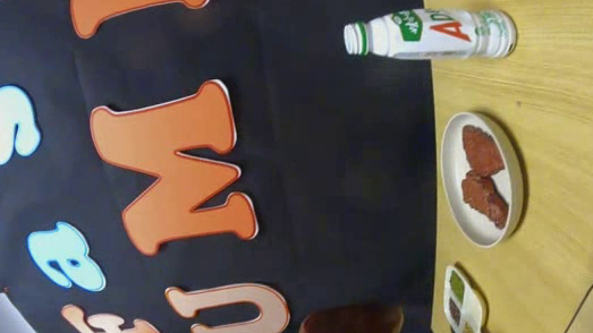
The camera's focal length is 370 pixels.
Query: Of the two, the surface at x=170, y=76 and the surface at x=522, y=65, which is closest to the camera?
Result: The surface at x=522, y=65.
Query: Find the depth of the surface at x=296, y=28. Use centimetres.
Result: About 64 centimeters.
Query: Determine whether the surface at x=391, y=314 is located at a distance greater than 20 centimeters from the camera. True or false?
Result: False.
